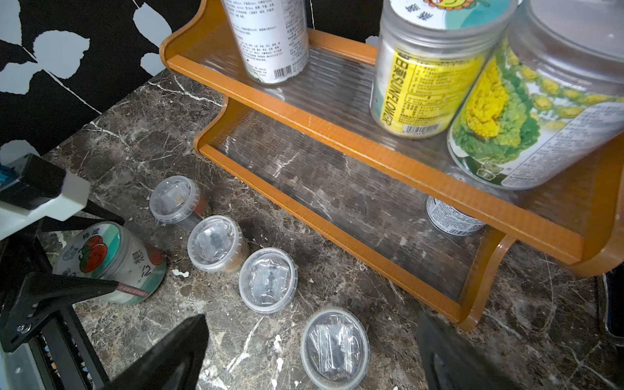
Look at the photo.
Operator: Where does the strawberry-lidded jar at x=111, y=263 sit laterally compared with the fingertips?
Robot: 24.0 cm left
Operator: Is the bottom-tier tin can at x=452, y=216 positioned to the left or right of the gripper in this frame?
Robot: Right
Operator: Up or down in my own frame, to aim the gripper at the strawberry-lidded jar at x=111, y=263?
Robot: Down
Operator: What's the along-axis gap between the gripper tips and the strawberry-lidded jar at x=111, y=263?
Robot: 13.9 cm
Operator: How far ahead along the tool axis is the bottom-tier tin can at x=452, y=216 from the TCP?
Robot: 16.8 cm
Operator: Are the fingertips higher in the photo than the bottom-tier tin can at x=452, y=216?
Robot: No
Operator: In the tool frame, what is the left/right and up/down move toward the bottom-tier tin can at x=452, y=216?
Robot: 17.2 cm right, 4.7 cm down
